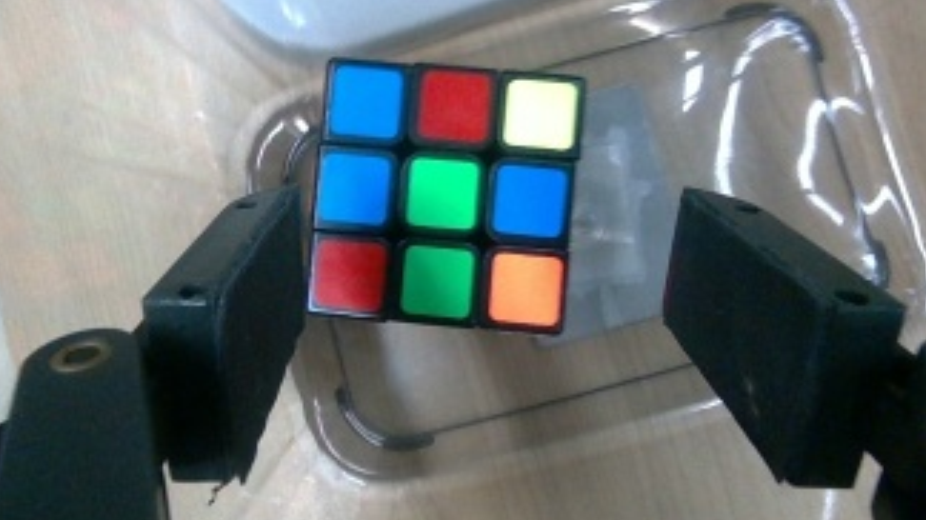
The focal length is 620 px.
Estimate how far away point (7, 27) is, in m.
0.201
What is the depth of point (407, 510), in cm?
19.1
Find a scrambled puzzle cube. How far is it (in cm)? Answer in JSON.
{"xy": [444, 195], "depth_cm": 13.3}
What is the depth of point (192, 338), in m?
0.070
